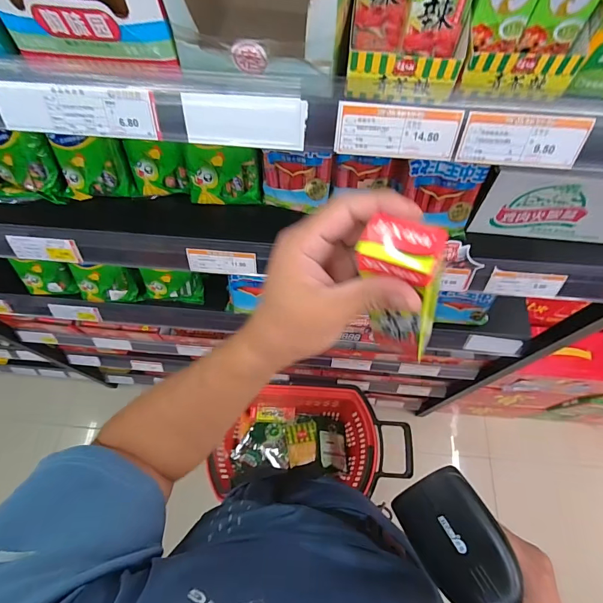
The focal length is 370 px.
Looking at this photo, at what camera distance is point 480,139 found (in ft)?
0.978

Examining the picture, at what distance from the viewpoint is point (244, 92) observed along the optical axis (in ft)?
0.978

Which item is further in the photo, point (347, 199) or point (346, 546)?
point (346, 546)

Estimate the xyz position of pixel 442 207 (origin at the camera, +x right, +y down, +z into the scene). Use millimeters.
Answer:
(182, -121, 478)

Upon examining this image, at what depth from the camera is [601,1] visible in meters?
0.259

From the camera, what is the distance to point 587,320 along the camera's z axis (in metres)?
0.567

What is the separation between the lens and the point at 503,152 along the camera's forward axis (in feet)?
0.995

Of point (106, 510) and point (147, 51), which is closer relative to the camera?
point (106, 510)

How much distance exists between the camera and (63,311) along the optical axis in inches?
28.99

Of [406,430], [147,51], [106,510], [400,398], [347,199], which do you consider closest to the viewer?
[347,199]

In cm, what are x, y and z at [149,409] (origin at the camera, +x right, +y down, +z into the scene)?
(-13.3, 9.5, 32.4)

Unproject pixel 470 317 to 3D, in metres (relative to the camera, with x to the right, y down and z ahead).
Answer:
(0.311, 0.029, 0.678)

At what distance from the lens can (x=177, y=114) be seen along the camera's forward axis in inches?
12.01

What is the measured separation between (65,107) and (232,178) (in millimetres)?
222

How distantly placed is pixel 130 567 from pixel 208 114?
32.4 cm

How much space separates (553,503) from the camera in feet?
4.292

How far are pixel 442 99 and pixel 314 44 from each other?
4.26 inches

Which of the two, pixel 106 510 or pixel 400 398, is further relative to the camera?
pixel 400 398

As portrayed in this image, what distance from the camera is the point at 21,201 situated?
0.540 metres

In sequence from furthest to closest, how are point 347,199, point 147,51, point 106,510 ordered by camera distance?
1. point 147,51
2. point 106,510
3. point 347,199

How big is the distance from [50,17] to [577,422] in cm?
166.7

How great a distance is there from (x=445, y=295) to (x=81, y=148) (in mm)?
601

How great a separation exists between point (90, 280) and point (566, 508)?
1633mm
